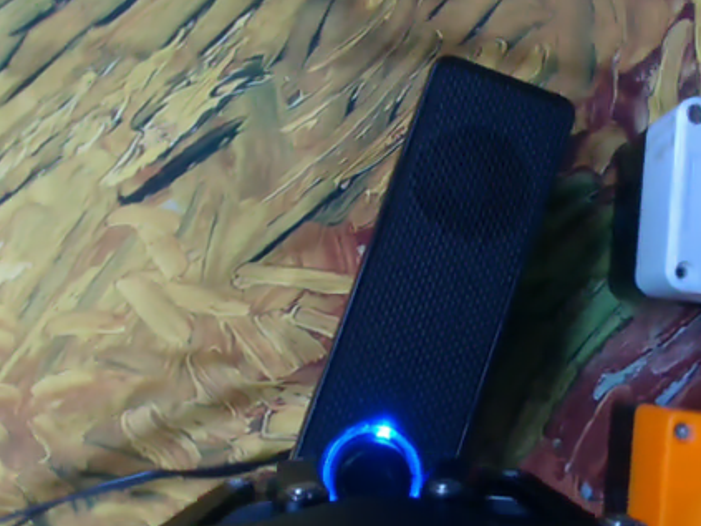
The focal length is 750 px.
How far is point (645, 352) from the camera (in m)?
0.329
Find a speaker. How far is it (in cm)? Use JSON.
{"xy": [484, 151], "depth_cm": 28.0}
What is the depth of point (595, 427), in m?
0.325
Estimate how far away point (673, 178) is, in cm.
27.0
